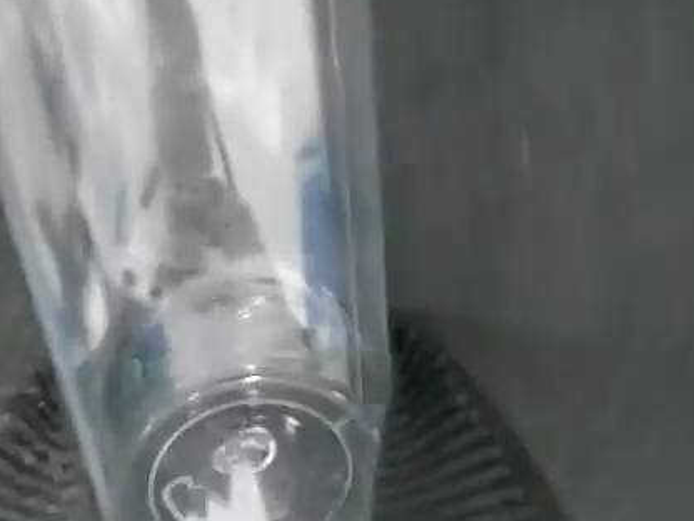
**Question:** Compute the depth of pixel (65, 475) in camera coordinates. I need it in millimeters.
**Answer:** Looks like 100 mm.

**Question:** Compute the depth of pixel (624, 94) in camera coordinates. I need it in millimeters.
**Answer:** Looks like 109 mm.

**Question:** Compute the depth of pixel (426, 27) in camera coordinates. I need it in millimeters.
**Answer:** Looks like 104 mm.

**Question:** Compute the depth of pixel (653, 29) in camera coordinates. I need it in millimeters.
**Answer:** Looks like 105 mm.

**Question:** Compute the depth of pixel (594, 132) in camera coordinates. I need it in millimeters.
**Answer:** Looks like 111 mm.

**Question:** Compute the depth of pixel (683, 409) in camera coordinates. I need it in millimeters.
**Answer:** Looks like 134 mm.

